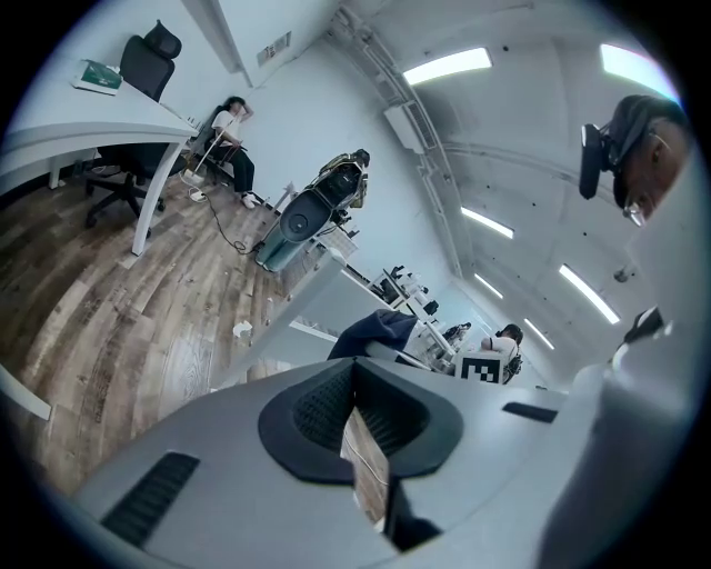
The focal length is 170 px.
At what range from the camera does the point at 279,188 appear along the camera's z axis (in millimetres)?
2640

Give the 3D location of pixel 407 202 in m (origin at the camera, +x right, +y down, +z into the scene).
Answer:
(1.294, -1.876, 3.735)

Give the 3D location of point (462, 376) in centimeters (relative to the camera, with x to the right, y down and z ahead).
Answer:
(12.9, 11.3, 16.2)

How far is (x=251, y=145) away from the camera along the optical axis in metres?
2.022

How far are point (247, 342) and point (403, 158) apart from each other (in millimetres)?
4045

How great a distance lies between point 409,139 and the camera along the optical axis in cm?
246.4

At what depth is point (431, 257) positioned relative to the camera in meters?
5.188

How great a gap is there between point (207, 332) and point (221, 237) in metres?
0.993

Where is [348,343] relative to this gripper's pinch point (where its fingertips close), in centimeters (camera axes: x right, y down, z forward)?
(-1.5, 3.9, 12.5)

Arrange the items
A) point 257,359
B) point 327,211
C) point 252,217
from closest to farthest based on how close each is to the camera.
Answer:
1. point 257,359
2. point 327,211
3. point 252,217

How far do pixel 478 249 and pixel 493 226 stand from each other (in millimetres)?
2885

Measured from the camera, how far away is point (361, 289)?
0.883 ft

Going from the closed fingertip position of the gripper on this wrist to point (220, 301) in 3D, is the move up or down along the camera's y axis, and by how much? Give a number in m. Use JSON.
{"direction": "down", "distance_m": 0.080}

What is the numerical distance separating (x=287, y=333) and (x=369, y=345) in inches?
5.45

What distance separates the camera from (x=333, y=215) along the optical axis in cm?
132.3

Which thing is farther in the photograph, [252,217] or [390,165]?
[390,165]

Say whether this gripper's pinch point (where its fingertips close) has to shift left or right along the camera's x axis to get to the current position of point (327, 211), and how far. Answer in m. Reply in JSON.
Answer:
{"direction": "left", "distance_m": 0.219}

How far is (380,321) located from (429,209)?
476.3 cm

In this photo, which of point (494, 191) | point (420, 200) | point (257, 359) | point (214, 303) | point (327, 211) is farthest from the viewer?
point (420, 200)

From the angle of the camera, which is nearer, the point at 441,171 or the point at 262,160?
the point at 262,160

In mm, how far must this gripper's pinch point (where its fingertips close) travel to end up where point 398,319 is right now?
153

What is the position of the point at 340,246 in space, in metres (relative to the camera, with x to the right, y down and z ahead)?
(-0.151, -0.403, 1.934)

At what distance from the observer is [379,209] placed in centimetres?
359.5

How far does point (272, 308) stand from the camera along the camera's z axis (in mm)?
1243

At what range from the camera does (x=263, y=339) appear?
249mm

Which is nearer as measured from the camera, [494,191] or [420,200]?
[494,191]

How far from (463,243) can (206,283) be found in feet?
18.781
